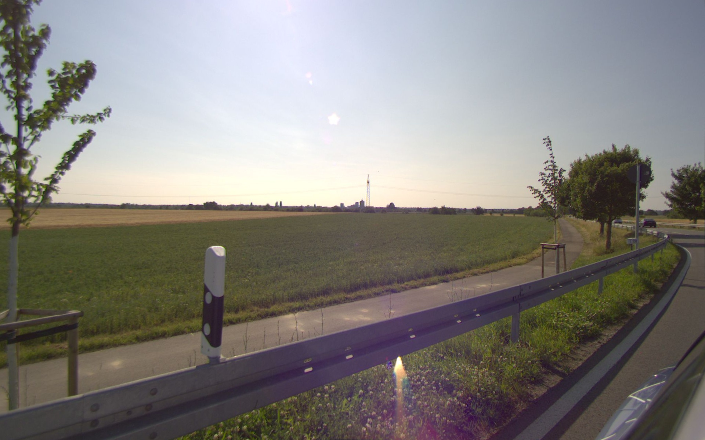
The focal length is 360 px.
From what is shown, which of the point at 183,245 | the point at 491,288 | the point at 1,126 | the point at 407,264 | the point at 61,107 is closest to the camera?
the point at 1,126

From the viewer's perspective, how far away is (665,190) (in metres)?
57.1

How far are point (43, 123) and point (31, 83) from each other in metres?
0.37

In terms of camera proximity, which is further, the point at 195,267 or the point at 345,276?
the point at 195,267

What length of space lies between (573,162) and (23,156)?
4828 centimetres

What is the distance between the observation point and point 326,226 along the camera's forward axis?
2629 inches

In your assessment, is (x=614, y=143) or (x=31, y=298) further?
(x=614, y=143)

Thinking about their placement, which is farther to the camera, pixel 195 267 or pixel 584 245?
pixel 584 245

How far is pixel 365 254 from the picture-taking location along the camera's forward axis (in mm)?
25100

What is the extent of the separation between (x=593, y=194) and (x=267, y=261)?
23608 mm

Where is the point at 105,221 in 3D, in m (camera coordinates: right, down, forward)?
(-48.11, 1.10, 72.42)

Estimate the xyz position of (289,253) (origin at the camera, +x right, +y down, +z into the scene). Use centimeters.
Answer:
(-400, 251, 2484)

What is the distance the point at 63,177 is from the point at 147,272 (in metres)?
15.4

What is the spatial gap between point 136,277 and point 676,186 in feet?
242

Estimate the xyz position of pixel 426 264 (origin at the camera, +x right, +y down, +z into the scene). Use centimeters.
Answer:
(465, 274, 2139)

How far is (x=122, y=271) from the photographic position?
57.9ft

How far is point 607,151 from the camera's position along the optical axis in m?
39.4

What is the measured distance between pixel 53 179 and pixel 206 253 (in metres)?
21.5

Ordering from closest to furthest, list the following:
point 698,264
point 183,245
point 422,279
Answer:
1. point 698,264
2. point 422,279
3. point 183,245

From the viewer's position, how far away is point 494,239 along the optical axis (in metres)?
42.0

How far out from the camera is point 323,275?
1790 cm

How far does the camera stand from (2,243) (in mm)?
27875

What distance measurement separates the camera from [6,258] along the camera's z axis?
20.8m
